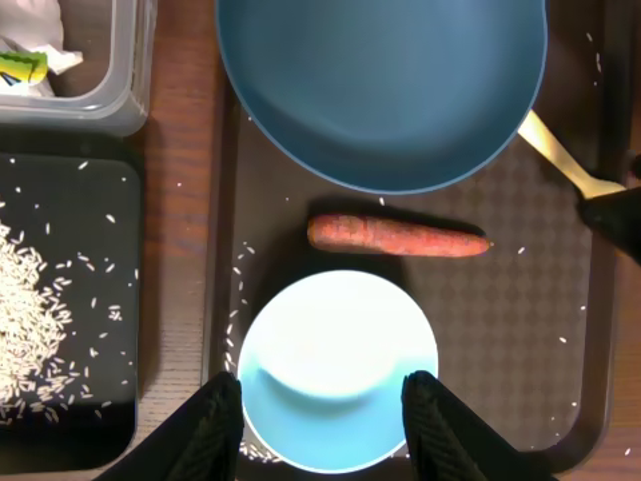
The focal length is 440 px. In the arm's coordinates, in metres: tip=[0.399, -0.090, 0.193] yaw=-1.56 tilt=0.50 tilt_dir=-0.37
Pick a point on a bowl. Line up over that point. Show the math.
Bowl: at (335, 361)
Where the gripper would land: (257, 291)
Error right in the picture ≈ 0.052 m
Error up in the picture ≈ -0.048 m
Picture right, in the arm's axes = (cos(yaw), sin(yaw)) = (cos(-1.56), sin(-1.56)) = (0.011, -1.000)
Picture up, in the arm's axes = (-sin(yaw), cos(yaw)) = (1.000, 0.011)
Move = error right × picture right + error up × picture up = 0.052 × (0.011, -1.000) + (-0.048) × (1.000, 0.011) = (-0.047, -0.053) m
New position = tip + move = (0.399, -0.090) + (-0.047, -0.053) = (0.352, -0.143) m
Length of the move = √((-0.047)² + (-0.053)²) = 0.071 m
Lined up before the move (within 0.02 m)? 0.071 ≥ 0.02, so no
